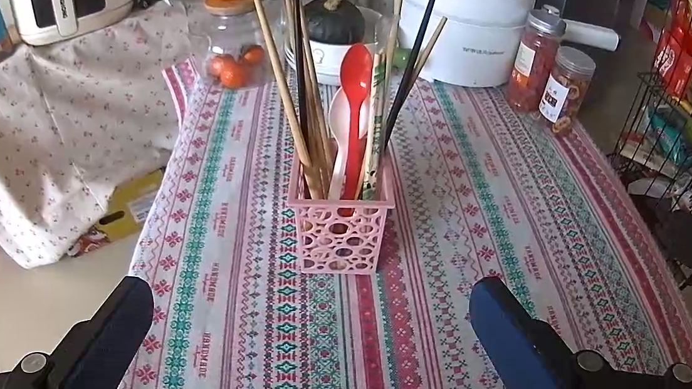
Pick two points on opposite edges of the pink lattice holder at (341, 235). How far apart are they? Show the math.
Physical span ≈ 6.9 cm
Edge pixels: (295, 215), (386, 217)
Span in the image = √((386 − 295)² + (217 − 215)²) = 91 px
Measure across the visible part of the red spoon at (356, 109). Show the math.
Physical span ≈ 11.9 cm
Edge pixels: (356, 44), (356, 188)
Span in the image = 188 − 44 = 144 px
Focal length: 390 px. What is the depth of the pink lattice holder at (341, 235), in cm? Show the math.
Distance from the camera = focal length × physical span / span in the image = 390 × 6.9 / 91 = 29.6 cm
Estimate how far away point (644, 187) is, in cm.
49.0
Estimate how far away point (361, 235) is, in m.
0.303
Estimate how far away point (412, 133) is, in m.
0.487
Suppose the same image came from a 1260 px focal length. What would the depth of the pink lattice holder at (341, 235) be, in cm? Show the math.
Distance from the camera = focal length × physical span / span in the image = 1260 × 6.9 / 91 = 95.5 cm
